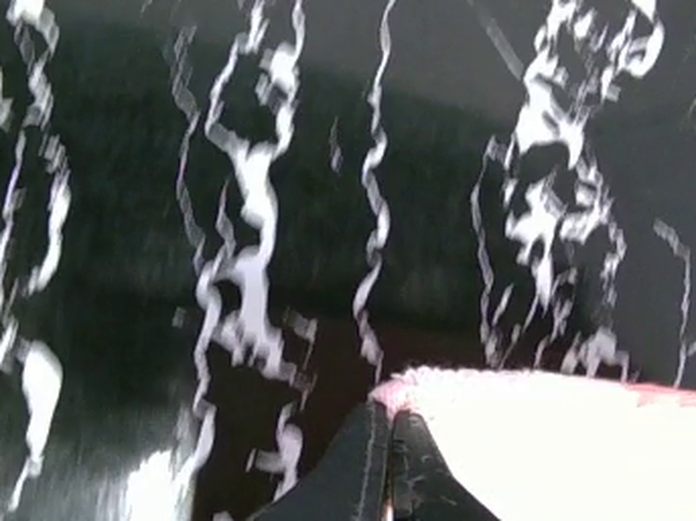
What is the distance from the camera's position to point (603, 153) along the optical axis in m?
0.275

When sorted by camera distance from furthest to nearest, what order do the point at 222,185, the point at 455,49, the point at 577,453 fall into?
1. the point at 455,49
2. the point at 222,185
3. the point at 577,453

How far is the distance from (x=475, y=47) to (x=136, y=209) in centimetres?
11.7

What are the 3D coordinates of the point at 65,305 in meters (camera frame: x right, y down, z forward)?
(-0.071, 0.012, 0.206)

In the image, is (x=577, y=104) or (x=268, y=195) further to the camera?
(x=577, y=104)

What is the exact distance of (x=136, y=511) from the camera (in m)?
0.213

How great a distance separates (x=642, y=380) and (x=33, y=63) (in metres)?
0.223

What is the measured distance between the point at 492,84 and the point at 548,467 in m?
0.132

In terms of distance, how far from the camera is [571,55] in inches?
10.55

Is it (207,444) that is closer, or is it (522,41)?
(207,444)

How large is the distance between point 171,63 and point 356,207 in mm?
64

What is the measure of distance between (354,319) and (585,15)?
0.432 feet

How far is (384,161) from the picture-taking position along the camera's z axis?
241 mm

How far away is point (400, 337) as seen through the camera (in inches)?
9.62

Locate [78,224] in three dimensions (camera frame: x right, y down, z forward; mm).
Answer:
(-68, -9, 207)

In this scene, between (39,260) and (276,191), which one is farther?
(276,191)

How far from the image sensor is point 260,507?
0.743 ft

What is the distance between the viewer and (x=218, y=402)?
22.2 centimetres

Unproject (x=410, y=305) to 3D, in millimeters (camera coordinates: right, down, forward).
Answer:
(20, 14, 245)

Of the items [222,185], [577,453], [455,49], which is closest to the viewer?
[577,453]

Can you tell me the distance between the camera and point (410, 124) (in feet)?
0.802

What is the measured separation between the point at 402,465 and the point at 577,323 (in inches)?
6.90

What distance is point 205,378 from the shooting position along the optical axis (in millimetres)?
220
